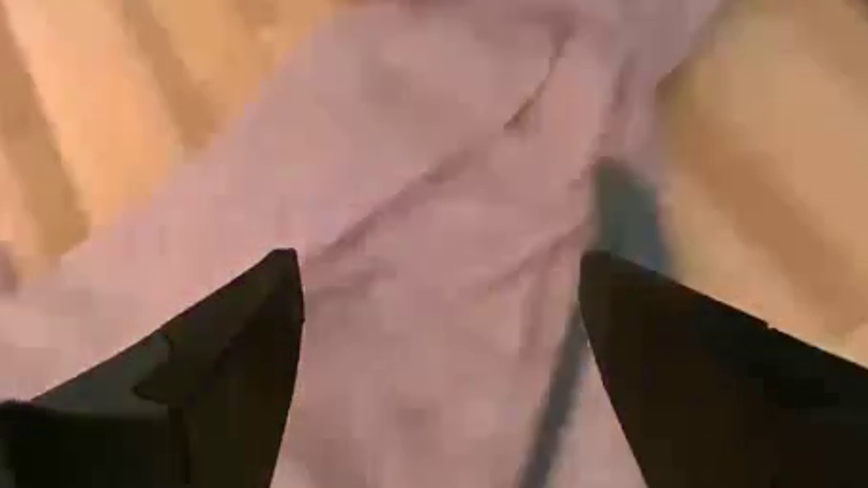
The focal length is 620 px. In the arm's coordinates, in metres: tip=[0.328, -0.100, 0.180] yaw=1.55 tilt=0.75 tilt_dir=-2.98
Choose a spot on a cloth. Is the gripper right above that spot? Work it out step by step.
Cloth: at (502, 191)
Going straight down, the gripper lands at: (485, 359)
Offset right in the picture: about 0.012 m
Offset up in the picture: about 0.069 m
Picture right, in the arm's axes = (cos(yaw), sin(yaw)) = (cos(1.55), sin(1.55)) = (0.021, 1.000)
Picture up, in the arm's axes = (-sin(yaw), cos(yaw)) = (-1.000, 0.021)
Move = offset right * picture right + offset up * picture up = 0.012 * (0.021, 1.000) + 0.069 * (-1.000, 0.021) = (-0.069, 0.013) m
Goal = tip + move = (0.328, -0.100) + (-0.069, 0.013) = (0.259, -0.087) m
Length of the move = sqrt((-0.069)^2 + 0.013^2) = 0.070 m
Lined up (within 0.02 m)? 0.070 >= 0.02, so no
